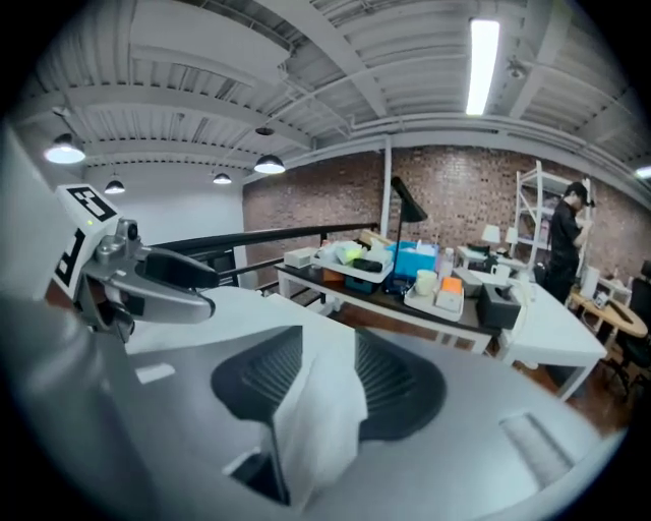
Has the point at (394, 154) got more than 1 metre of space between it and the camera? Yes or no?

yes

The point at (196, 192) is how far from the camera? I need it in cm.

about 405.7 centimetres

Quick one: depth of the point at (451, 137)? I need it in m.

about 1.652 metres

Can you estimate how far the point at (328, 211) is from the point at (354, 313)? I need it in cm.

about 234.1 centimetres

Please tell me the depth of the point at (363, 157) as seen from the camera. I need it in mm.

about 2632 millimetres

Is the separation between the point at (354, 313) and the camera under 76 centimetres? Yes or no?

no

